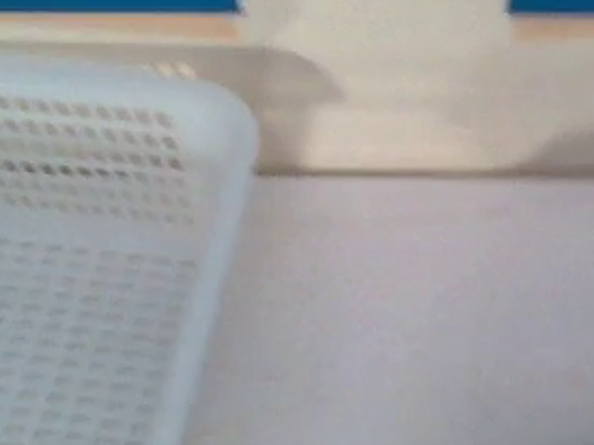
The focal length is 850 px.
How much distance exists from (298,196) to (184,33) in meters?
0.121

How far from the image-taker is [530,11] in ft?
1.264

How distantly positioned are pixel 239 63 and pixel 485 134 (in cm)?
13.8

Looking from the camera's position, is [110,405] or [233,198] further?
[110,405]

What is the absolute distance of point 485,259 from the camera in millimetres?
466

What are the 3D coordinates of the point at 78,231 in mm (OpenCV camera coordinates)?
(-121, 5, 504)

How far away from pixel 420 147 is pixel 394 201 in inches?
1.38

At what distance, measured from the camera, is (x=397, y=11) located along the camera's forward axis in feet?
1.302

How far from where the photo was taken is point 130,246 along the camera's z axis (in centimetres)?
49.4

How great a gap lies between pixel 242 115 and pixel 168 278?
4.53 inches

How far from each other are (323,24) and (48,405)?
0.239 meters

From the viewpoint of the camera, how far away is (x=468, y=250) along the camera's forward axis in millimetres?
471

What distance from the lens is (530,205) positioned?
0.480m

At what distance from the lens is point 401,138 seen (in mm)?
480

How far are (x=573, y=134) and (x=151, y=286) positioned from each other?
9.75 inches

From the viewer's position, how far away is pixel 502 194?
1.596 ft

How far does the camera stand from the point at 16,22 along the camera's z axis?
0.436 meters

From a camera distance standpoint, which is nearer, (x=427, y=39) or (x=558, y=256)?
(x=427, y=39)

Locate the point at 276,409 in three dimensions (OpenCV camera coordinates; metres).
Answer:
(-0.010, 0.097, 0.440)

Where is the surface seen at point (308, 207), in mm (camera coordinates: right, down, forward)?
(8, -9, 500)

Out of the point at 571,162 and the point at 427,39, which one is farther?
the point at 571,162
